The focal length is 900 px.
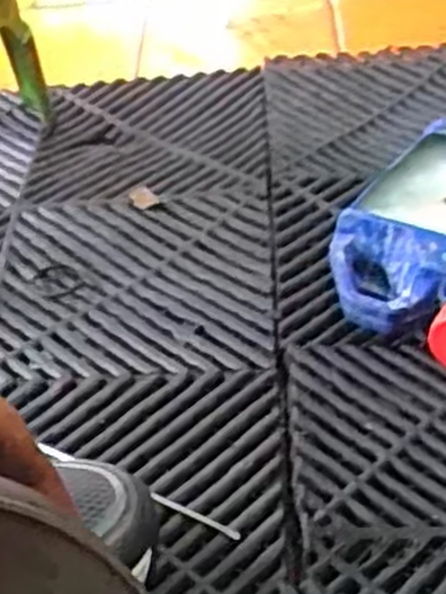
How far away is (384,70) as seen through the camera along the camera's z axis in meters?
0.832

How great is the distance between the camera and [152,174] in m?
0.754

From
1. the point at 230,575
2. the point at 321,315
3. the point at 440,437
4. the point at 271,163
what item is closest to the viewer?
the point at 230,575

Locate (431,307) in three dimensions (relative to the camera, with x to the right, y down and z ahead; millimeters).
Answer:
(127, 6, 548)

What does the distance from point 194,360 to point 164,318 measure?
0.173 feet

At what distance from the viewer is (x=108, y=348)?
0.607 m

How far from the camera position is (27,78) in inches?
31.94

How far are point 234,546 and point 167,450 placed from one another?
79 millimetres

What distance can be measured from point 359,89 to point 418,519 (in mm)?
455

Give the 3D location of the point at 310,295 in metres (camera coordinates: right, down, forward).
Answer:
(0.059, 0.000, 0.612)

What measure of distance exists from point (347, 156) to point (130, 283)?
0.213 metres

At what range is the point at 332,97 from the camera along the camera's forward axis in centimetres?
81.3

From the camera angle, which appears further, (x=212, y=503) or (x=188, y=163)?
(x=188, y=163)

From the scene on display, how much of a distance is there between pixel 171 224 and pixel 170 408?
0.647ft

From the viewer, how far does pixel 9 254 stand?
696 mm

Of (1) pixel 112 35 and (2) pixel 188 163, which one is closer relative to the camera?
(2) pixel 188 163

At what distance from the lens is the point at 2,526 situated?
0.679 feet

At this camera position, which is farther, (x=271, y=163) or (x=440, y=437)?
(x=271, y=163)

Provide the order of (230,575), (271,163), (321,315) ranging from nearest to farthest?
(230,575) < (321,315) < (271,163)

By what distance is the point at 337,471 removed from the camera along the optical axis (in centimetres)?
50.1

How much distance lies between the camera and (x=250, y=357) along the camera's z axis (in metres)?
0.579

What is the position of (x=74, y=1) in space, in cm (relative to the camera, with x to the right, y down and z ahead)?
(-16.9, -33.3, 107.0)

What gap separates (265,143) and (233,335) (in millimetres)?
222
